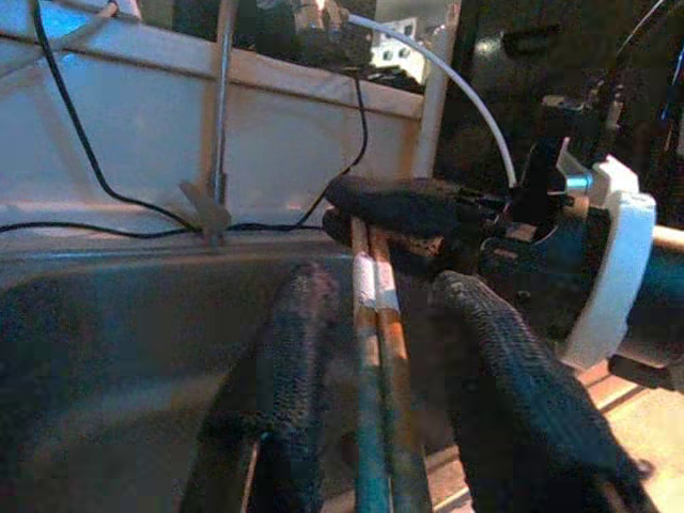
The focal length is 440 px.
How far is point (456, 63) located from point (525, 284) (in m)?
0.537

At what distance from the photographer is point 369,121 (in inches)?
26.34

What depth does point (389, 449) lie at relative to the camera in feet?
0.255

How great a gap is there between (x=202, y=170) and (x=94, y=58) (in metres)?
0.157

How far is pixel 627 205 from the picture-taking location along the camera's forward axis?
0.421 ft

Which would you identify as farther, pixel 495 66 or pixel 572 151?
pixel 495 66

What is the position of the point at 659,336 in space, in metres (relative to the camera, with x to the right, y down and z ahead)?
(0.093, 0.024, 0.125)

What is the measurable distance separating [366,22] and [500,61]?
0.260 metres

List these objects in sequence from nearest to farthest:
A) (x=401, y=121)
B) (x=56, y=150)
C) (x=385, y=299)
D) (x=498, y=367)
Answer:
(x=498, y=367)
(x=385, y=299)
(x=56, y=150)
(x=401, y=121)

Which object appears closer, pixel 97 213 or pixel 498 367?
pixel 498 367

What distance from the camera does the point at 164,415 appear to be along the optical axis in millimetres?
464

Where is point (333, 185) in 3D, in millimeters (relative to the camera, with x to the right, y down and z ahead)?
(-4, -29, 183)

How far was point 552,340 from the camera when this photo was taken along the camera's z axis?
0.140m

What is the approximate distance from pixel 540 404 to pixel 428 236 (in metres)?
0.106

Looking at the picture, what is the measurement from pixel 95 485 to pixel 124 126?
355 millimetres

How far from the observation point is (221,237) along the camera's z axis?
53.7 centimetres

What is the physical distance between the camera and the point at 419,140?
2.151ft

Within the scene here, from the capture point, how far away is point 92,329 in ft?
1.387

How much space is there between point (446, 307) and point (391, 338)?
0.021 meters

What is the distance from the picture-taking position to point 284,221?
2.070 ft

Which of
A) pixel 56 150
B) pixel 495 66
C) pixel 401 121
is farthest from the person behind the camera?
pixel 401 121

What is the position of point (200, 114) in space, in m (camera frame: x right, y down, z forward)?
(-0.169, -0.167, 0.514)
